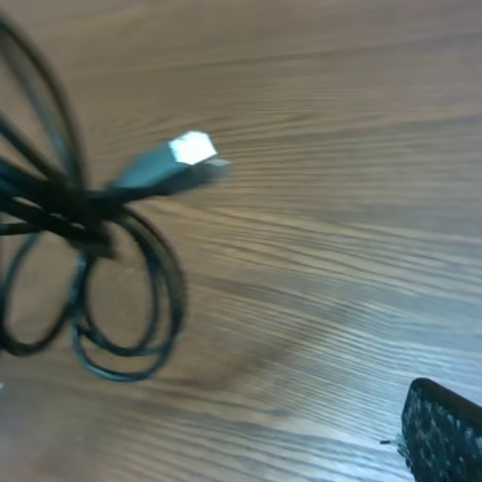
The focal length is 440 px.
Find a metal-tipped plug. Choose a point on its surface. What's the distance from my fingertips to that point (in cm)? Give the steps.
Where the fingertips would meet: pixel (193, 398), depth ≈ 9.5 cm
Metal-tipped plug: pixel (181, 166), depth ≈ 16.4 cm
Forward = object depth − fingertip depth = 16.4 − 9.5 = 6.9 cm
Right of the fingertips ≈ -0.5 cm
Down from the fingertips ≈ -6.2 cm
Straight-line distance = √(forward² + right² + down²) = √(6.9² + (-0.5)² + (-6.2)²) = 9.3 cm
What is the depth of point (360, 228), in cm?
36.4
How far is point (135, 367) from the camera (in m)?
0.395
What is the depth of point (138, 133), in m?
0.558
